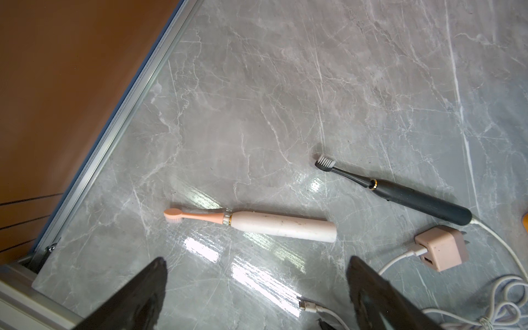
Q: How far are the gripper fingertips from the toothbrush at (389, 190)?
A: 22.5 centimeters
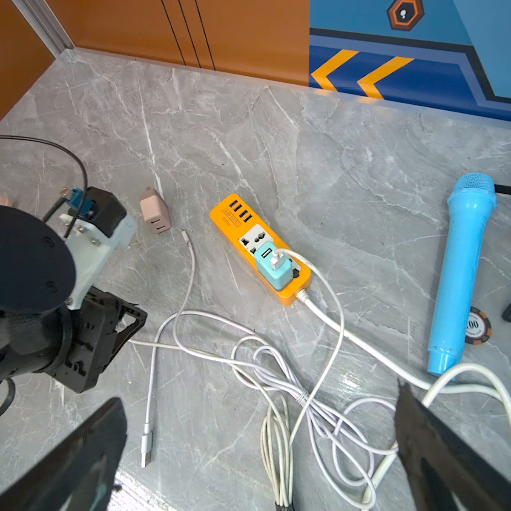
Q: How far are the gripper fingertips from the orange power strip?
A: 30.2 centimeters
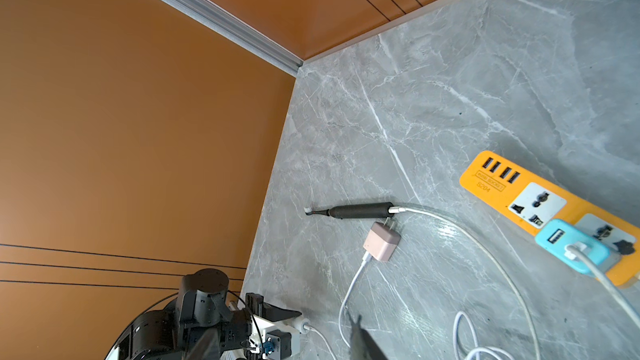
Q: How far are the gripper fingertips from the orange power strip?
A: 31.5 centimeters
